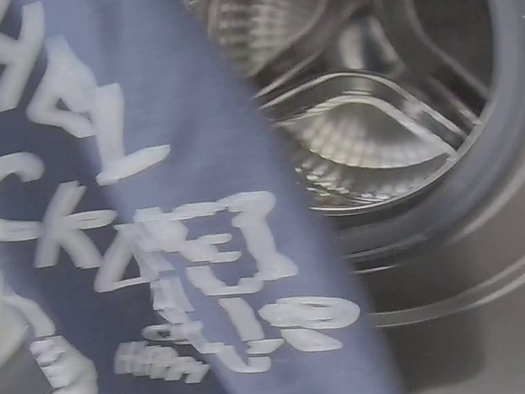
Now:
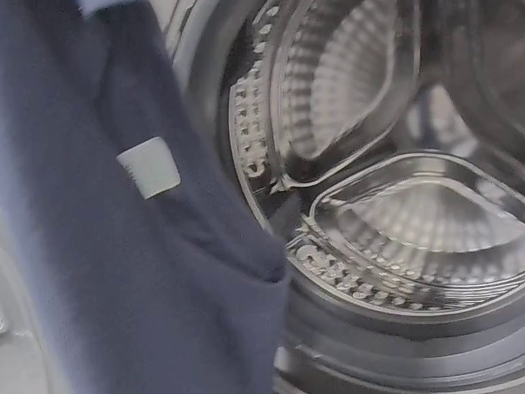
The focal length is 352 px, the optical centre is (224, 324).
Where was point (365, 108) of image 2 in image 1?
[297, 32]
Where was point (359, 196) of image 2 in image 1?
[291, 113]
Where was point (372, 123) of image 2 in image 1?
[303, 46]
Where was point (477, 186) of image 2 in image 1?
[398, 103]
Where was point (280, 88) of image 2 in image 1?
[219, 10]
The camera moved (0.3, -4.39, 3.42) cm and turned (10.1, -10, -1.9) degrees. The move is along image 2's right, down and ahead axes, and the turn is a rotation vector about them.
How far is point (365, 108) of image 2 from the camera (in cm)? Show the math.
Match in image 1: (297, 32)
Lens distortion: too large to triangulate
Estimated depth ≈ 40.3 cm
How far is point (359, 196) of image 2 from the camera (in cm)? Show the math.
Match in image 1: (291, 113)
Lens distortion: too large to triangulate
Estimated depth ≈ 48.8 cm
